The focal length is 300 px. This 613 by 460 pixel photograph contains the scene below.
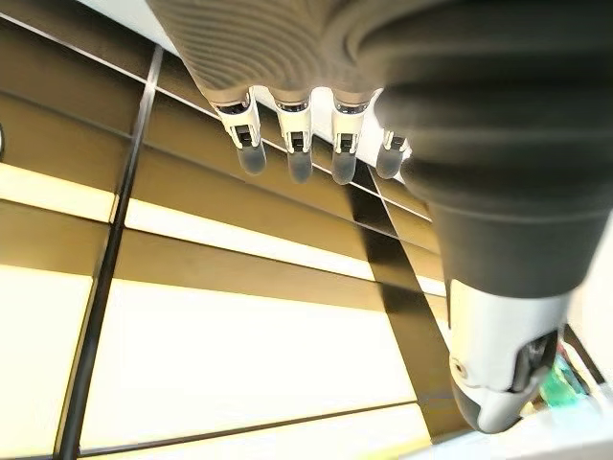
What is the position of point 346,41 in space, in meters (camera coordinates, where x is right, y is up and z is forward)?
(0.007, 0.043, 0.062)

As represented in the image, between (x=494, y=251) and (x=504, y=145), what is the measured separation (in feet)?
0.087

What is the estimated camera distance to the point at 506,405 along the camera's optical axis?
0.370 ft

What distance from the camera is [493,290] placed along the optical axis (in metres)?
0.078

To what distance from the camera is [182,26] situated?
0.070 meters

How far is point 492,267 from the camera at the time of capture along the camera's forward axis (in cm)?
7.2

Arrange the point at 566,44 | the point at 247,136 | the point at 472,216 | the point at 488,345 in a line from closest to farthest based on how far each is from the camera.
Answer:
the point at 566,44 → the point at 472,216 → the point at 488,345 → the point at 247,136

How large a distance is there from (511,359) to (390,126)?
0.270 feet

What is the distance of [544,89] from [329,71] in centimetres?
4.7

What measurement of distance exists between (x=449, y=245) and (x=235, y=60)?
0.239 ft

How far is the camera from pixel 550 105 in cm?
4.6

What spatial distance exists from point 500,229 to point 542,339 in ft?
0.155

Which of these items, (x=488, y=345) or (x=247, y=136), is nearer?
(x=488, y=345)

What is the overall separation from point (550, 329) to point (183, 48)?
0.405 ft

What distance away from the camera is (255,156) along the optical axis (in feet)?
0.539

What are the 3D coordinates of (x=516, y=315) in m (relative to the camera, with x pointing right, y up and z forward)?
(0.054, -0.018, 0.080)

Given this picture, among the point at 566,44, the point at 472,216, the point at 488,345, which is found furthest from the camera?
the point at 488,345

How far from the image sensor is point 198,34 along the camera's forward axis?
2.82 inches

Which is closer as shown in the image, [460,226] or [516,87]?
[516,87]

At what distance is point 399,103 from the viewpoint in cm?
5.9

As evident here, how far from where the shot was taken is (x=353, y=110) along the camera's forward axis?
13.3cm

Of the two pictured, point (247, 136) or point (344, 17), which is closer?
point (344, 17)

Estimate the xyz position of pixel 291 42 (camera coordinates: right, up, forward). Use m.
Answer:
(-0.005, 0.048, 0.070)
